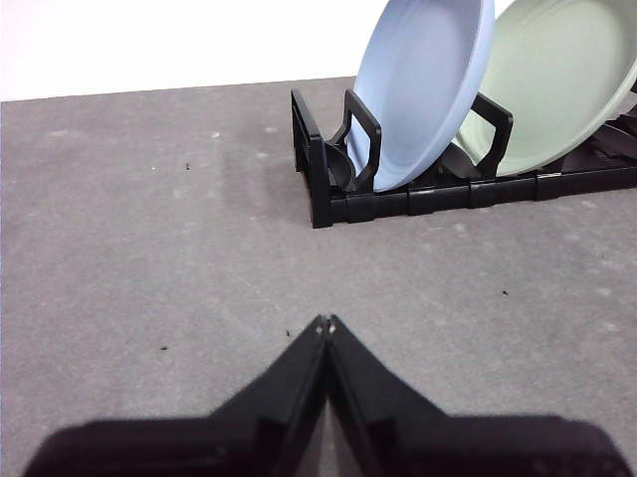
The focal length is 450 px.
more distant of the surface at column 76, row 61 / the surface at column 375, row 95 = surface at column 76, row 61
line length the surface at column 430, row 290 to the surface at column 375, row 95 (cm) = 22.6
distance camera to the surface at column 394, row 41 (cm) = 42.7
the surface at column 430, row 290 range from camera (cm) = 30.3
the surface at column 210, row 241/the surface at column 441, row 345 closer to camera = surface at column 441, row 345
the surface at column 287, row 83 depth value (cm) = 68.5
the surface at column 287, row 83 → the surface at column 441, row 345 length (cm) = 53.0
